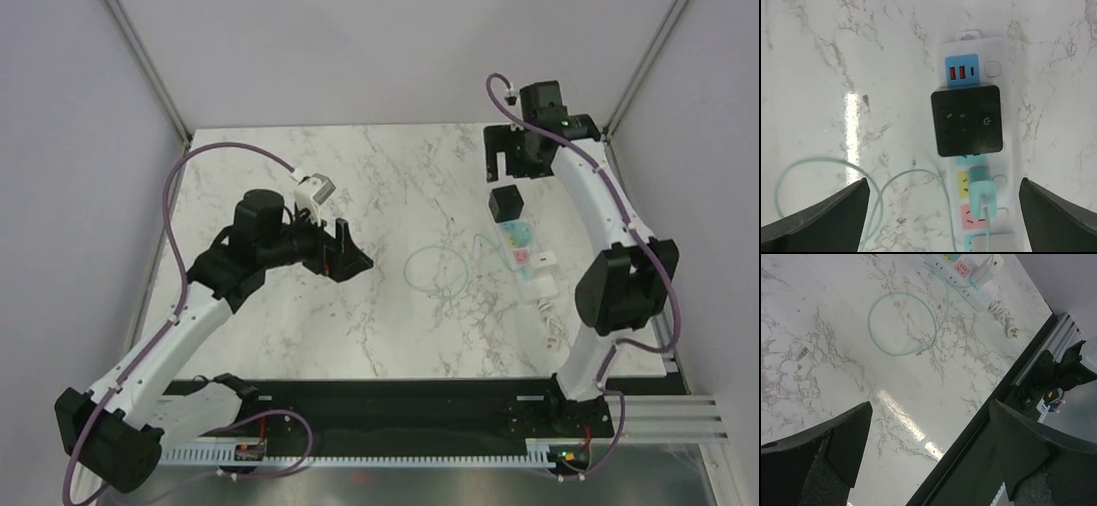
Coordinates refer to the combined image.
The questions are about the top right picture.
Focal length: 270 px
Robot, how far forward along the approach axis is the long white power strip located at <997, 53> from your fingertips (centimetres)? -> Approx. 19.2 cm.
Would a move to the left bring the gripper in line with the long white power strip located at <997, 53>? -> No.
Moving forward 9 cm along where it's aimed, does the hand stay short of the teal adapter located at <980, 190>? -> No.
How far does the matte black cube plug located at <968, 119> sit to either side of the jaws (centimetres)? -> Right: 2.1 cm.
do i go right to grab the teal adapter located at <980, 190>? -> Yes.
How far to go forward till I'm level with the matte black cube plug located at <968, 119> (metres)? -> Approx. 0.088 m.
